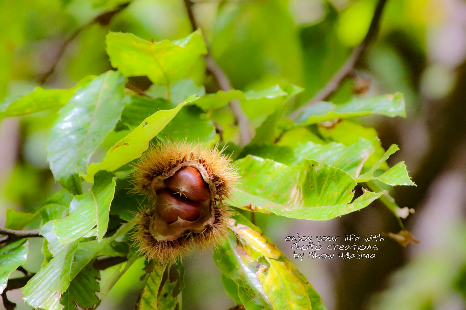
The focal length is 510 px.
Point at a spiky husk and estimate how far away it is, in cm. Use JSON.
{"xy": [165, 168], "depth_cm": 31.4}
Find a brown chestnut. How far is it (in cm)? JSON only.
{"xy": [189, 184], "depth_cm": 30.2}
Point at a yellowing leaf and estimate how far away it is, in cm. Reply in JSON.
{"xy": [154, 56], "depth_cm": 34.9}
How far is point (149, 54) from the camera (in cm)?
34.7
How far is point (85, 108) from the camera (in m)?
0.34
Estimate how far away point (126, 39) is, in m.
0.34
